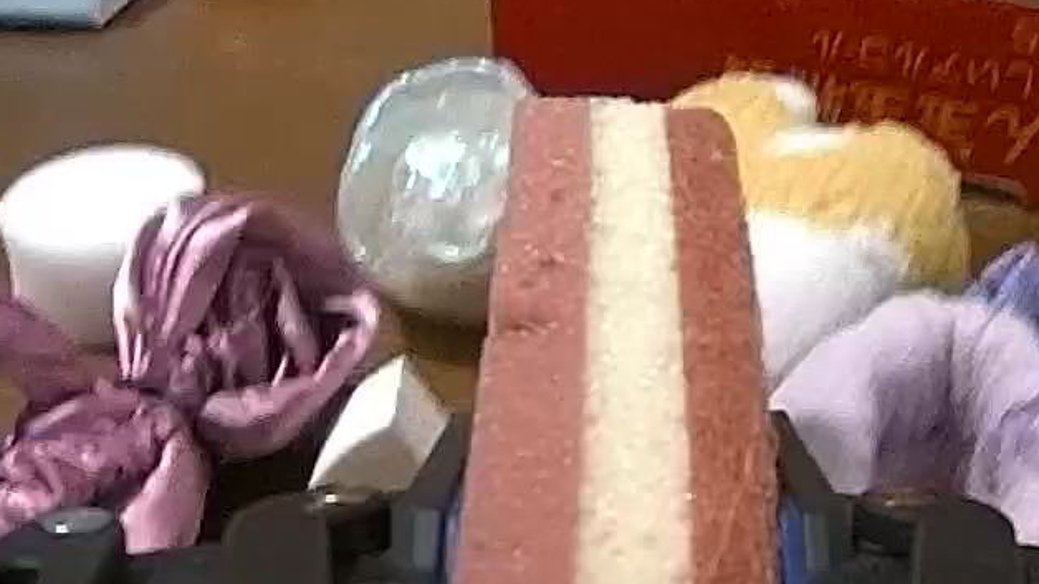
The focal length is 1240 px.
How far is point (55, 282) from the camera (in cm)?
29.5
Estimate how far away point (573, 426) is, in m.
0.116
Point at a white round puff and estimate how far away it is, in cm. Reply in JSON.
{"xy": [96, 225], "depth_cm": 30.0}
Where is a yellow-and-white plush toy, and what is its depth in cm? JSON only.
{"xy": [847, 215], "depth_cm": 27.5}
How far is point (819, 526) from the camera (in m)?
0.103
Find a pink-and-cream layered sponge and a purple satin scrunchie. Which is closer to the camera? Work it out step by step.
Pink-and-cream layered sponge: pixel (619, 315), depth ≈ 13.1 cm
Purple satin scrunchie: pixel (136, 373), depth ≈ 23.8 cm
Comparison: 13.1 < 23.8
Answer: pink-and-cream layered sponge
